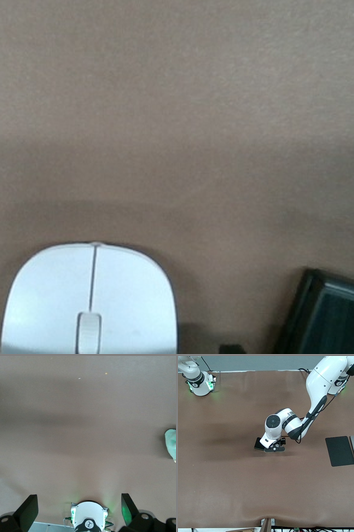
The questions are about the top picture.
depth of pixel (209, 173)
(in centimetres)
15.7 centimetres
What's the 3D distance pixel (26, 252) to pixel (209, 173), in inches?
2.7 inches
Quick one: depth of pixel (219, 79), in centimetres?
15.4 centimetres
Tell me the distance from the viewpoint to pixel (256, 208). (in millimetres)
159 millimetres
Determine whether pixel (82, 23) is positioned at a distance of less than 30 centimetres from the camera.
yes
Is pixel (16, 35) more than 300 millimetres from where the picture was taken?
no
